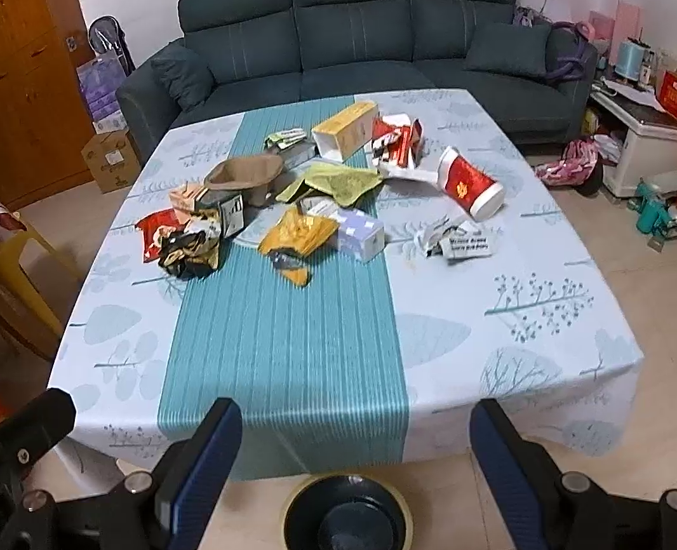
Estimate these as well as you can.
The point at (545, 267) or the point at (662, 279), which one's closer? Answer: The point at (545, 267)
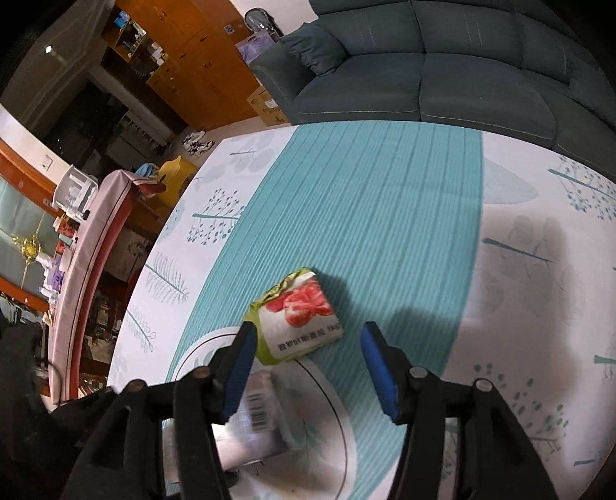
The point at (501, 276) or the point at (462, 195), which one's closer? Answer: The point at (501, 276)
